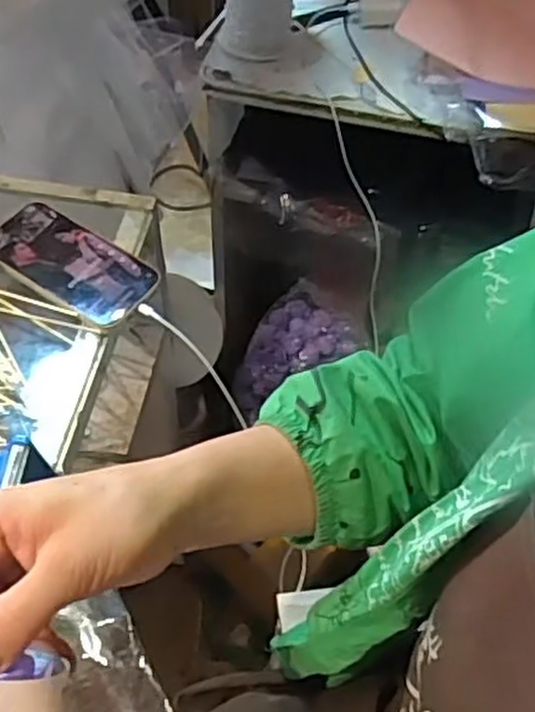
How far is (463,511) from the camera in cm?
29.7

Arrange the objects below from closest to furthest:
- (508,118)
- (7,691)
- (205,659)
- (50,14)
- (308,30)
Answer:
(7,691), (50,14), (508,118), (308,30), (205,659)

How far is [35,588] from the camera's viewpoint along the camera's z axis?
276mm

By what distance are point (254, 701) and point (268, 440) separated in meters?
0.28

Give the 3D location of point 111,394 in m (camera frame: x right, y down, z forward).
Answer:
(-0.158, 0.039, 0.726)

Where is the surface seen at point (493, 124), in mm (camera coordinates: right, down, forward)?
(232, -239, 761)

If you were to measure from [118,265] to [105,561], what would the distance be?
1.127ft

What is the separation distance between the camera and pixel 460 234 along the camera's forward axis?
91.5 cm

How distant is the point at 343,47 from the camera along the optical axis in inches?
34.11

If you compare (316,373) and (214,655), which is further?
(214,655)

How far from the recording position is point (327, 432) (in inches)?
14.40

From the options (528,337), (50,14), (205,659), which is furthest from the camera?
(205,659)

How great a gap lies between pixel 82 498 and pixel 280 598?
1.331ft

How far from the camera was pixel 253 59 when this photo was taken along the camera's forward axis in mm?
828

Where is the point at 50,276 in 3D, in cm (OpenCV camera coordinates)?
(-17.6, -6.4, 57.8)

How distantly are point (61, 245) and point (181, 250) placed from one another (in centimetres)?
107.7

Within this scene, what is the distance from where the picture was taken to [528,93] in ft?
2.55

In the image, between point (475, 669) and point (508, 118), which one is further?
point (508, 118)

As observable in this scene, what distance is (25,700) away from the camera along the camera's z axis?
263 mm

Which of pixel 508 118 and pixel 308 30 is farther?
pixel 308 30

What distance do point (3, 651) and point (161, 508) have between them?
82 millimetres

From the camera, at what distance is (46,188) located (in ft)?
2.14

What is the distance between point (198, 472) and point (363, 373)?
12.5cm
